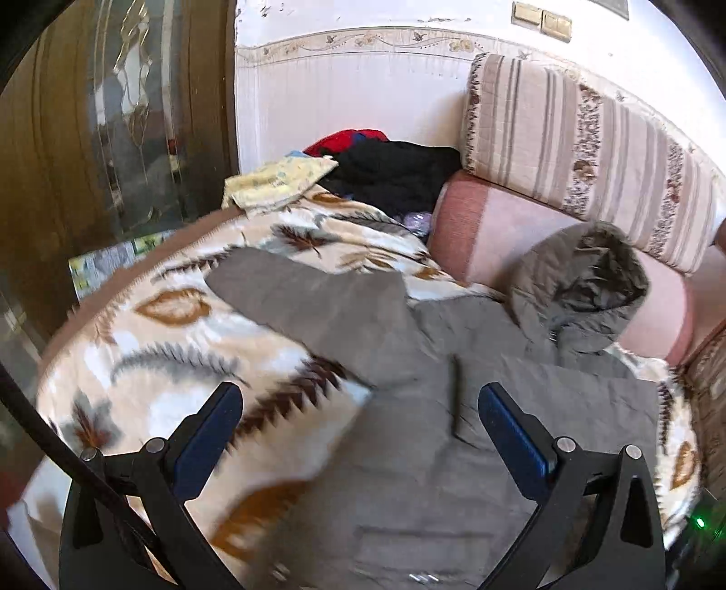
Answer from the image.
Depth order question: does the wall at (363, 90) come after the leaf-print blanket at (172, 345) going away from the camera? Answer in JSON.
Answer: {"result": true}
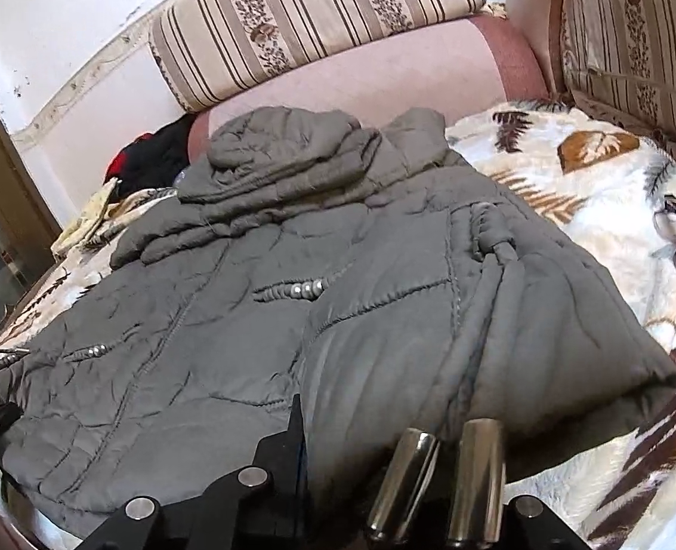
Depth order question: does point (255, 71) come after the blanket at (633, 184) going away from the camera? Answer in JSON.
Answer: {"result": true}
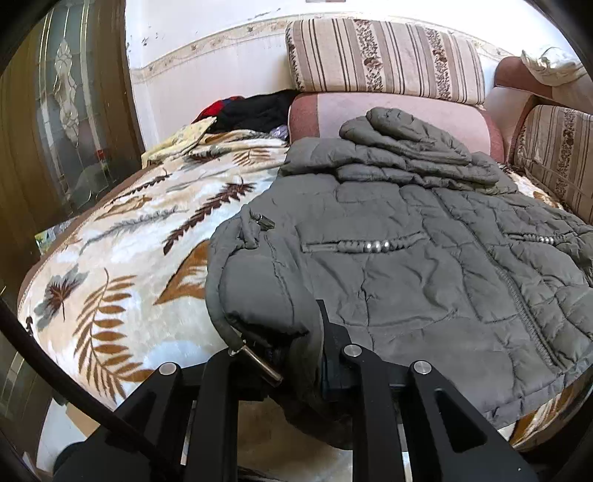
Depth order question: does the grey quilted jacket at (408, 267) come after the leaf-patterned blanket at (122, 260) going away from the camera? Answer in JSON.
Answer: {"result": false}
